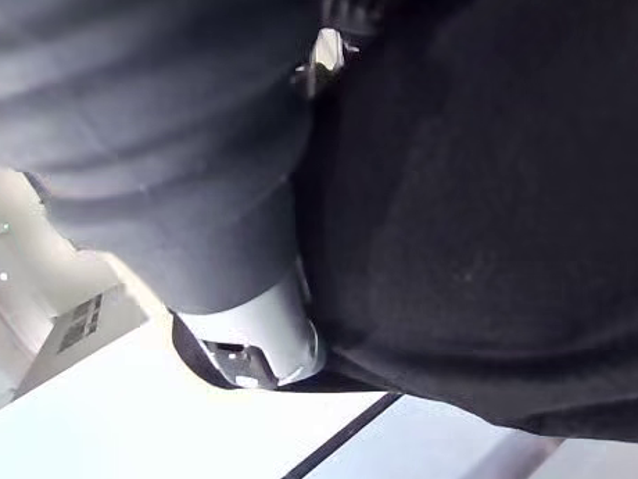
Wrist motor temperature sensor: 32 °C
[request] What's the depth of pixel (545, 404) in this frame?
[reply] I'd say 8.5 cm.
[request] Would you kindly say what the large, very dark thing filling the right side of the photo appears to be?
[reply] It appears to be a large piece of black fabric.
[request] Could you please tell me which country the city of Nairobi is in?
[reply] Nairobi is in Kenya.
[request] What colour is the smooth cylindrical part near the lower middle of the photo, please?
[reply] The cylindrical part is light grey to white.
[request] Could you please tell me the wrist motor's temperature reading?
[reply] 32 °C
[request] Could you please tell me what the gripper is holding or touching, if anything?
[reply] The gripper's fingers can't be made out clearly here, so I can't tell whether it is holding or touching anything.
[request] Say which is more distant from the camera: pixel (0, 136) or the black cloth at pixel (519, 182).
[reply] I'd go with the black cloth at pixel (519, 182).
